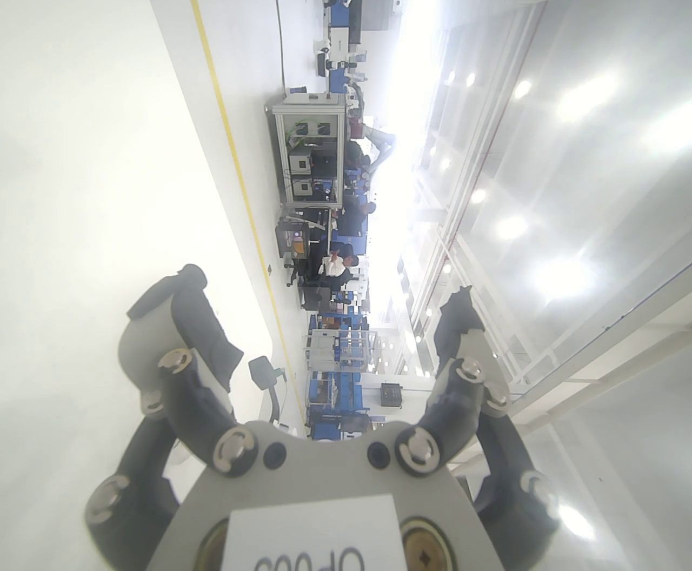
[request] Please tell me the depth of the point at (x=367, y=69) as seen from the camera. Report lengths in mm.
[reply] 6170mm.
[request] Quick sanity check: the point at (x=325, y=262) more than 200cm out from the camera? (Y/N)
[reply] Y.
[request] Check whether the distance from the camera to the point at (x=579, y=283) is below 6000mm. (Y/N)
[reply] Y.
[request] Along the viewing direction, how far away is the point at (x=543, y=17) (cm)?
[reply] 414cm.
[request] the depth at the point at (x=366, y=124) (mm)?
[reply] 3190mm.
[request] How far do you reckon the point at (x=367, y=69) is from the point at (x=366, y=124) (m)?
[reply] 4.52m.
